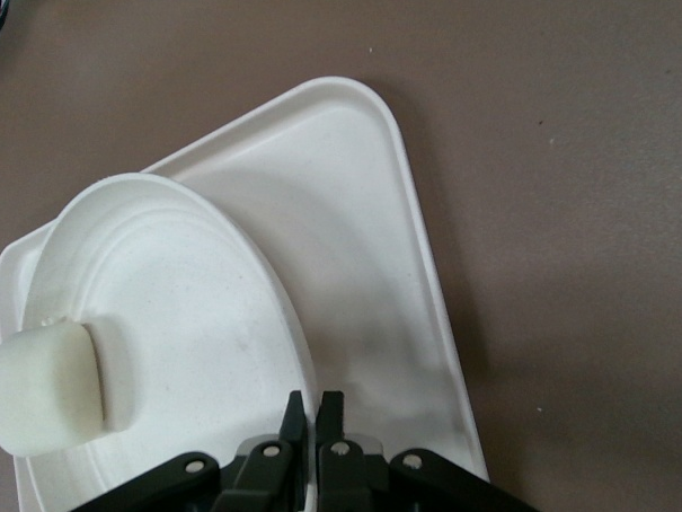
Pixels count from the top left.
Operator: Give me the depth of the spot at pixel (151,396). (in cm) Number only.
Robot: 23.2
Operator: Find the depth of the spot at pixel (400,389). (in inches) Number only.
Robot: 6.6
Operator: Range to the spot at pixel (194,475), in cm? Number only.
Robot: 10.6
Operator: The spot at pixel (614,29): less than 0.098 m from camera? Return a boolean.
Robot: False
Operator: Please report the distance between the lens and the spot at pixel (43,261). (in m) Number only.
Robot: 0.232
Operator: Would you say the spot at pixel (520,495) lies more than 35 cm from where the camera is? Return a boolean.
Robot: False
